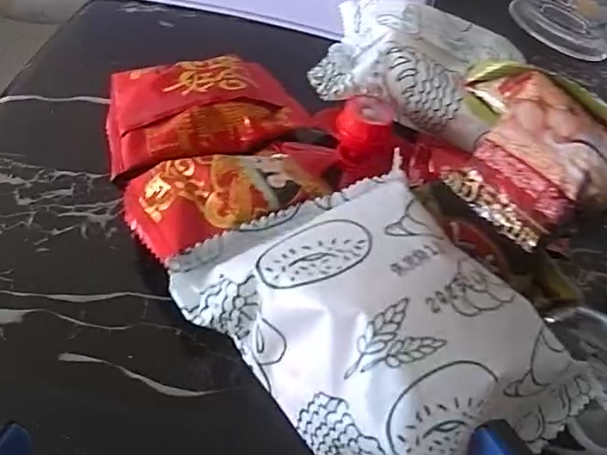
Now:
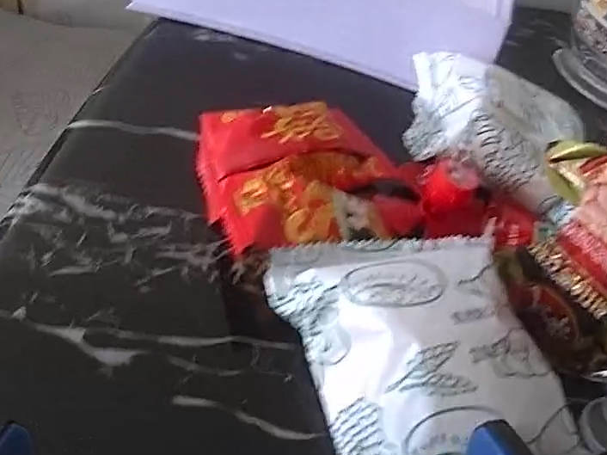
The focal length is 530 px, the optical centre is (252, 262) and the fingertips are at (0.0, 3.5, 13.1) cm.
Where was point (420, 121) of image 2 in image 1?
[332, 62]
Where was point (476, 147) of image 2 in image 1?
[391, 82]
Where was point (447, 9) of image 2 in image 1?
out of view
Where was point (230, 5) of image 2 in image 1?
out of view
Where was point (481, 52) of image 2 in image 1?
out of view
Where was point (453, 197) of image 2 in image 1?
[365, 136]
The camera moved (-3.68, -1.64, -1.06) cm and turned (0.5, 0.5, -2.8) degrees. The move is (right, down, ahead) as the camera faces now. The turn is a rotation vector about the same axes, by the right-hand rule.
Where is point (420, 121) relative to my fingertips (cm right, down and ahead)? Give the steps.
Same point in image 1: (332, 62)
Lens distortion: too large to triangulate
Depth ≈ 20.7 cm
Right of the camera ≈ 7.0 cm
Down from the camera ≈ -5.8 cm
Offset = (right, down, depth) - fingertips = (7.0, -5.8, 20.7) - (0.0, 3.5, 13.1) = (7.0, -9.3, 7.6) cm
Between the fingers? no
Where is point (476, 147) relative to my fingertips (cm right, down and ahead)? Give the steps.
Same point in image 1: (391, 82)
Lens distortion: too large to triangulate
Depth ≈ 19.6 cm
Right of the camera ≈ 9.0 cm
Down from the camera ≈ -4.6 cm
Offset = (right, down, depth) - fingertips = (9.0, -4.6, 19.6) - (0.0, 3.5, 13.1) = (9.0, -8.1, 6.5) cm
Between the fingers? no
